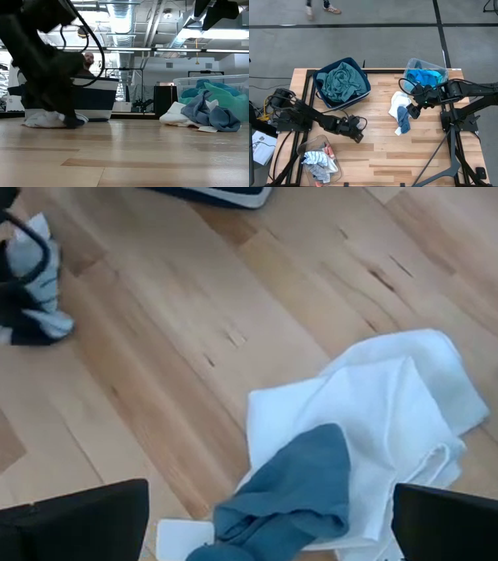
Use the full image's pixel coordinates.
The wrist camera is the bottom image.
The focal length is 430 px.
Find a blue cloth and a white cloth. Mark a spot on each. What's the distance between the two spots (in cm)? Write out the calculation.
Blue cloth: pixel (278, 511), depth: about 28.1 cm
White cloth: pixel (387, 418), depth: about 29.9 cm
Offset in the image plane: about 9.9 cm
Depth offset = 29.9 - 28.1 = 1.8 cm
Distance = sqrt(offset in the image plane^2 + depth offset^2) = sqrt(9.9^2 + 1.8^2) = 10.1 cm
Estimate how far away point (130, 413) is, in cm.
38.3
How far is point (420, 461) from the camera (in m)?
0.29
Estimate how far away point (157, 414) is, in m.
0.38
